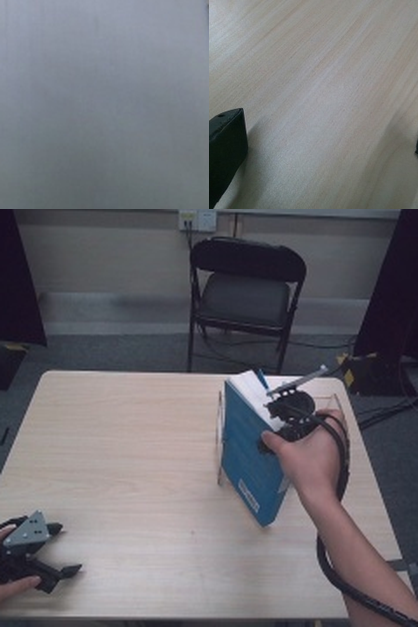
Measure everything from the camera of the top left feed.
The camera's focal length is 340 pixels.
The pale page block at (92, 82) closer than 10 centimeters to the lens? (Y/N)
Y
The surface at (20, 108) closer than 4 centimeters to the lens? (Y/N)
N
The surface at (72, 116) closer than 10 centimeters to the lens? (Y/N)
Y
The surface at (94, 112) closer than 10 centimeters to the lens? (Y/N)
Y
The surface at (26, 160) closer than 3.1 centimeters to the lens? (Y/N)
N
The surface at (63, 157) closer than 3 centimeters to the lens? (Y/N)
N
